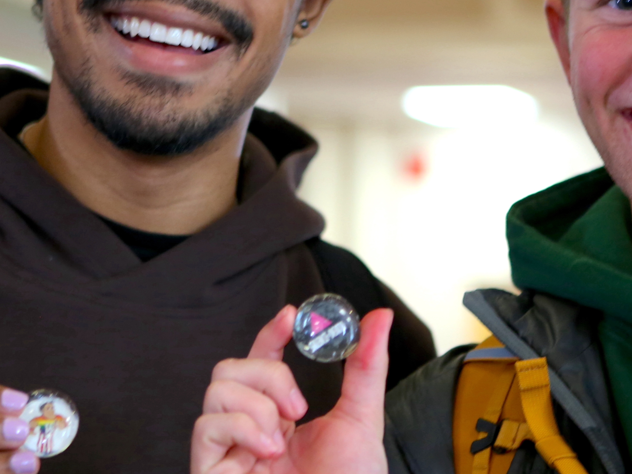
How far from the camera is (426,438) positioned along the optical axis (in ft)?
5.47

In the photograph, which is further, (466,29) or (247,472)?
(466,29)

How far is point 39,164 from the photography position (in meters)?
1.93

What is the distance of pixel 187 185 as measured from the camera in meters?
1.95

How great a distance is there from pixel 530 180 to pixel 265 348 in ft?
38.2

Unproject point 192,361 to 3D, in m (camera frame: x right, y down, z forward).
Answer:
(-0.16, 0.16, 1.84)

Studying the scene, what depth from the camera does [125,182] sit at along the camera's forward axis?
192 centimetres

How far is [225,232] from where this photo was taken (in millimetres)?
1930

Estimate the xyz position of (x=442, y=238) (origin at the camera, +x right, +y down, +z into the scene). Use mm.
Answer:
(1206, 11, 13499)

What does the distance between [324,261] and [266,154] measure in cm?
20

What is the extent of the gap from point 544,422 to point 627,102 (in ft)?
1.23

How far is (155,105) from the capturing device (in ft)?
6.00

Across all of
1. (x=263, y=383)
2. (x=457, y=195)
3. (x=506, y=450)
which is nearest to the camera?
(x=263, y=383)

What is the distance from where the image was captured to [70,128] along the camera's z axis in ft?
6.36

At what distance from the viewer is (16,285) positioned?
6.00ft

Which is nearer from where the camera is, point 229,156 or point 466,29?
point 229,156

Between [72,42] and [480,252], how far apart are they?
11.8 meters

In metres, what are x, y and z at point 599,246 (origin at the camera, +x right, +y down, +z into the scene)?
(0.35, 0.01, 1.75)

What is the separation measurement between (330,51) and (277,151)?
809 cm

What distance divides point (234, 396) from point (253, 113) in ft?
3.21

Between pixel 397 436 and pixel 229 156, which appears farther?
pixel 229 156

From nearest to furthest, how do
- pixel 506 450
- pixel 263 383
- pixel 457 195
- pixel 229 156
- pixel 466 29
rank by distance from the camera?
pixel 263 383, pixel 506 450, pixel 229 156, pixel 466 29, pixel 457 195

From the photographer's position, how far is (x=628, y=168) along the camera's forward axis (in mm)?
1617
